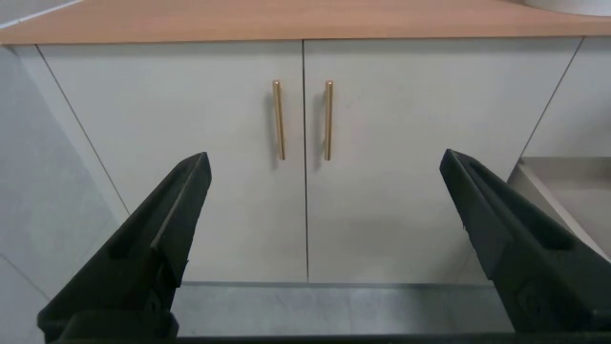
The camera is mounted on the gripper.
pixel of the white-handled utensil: No white-handled utensil in view.
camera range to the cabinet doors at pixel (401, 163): 58.5cm.
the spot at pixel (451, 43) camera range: 43.3cm.
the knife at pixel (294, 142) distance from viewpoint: Can't see any knife.
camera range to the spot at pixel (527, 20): 44.3cm.
